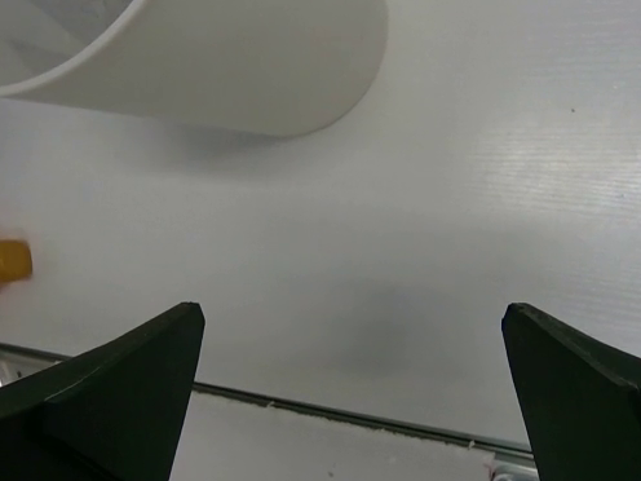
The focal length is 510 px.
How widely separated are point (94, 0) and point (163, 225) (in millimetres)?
190

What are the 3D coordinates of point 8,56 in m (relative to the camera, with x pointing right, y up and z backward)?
(-0.152, 0.090, -0.258)

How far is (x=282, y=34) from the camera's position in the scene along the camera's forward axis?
0.23m

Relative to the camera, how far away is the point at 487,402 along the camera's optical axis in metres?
0.36

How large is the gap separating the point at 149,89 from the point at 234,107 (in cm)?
6.9

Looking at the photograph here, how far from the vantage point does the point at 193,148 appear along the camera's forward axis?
43.8 centimetres

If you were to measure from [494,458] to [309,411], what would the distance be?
147 millimetres

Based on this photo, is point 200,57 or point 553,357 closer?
point 553,357

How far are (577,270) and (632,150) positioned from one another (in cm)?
8.7

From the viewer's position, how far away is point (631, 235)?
0.32m

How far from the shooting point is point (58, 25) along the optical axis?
29.6 centimetres

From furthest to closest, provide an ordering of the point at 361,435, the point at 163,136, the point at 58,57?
1. the point at 163,136
2. the point at 361,435
3. the point at 58,57

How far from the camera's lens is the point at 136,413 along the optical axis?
10.9 cm

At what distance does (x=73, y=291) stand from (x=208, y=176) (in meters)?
0.18

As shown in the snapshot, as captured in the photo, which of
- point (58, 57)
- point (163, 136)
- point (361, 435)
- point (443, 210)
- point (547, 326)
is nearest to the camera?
point (547, 326)

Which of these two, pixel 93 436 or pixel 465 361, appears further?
pixel 465 361

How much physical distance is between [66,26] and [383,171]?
8.67 inches

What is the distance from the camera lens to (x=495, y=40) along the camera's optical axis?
1.132 feet

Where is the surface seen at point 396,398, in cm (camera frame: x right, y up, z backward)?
(5.8, -12.2, -38.7)

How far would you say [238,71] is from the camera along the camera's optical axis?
0.23 m

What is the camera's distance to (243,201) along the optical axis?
1.391 feet

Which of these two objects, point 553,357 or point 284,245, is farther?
point 284,245

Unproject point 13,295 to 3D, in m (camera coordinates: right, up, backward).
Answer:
(-0.301, -0.054, -0.522)
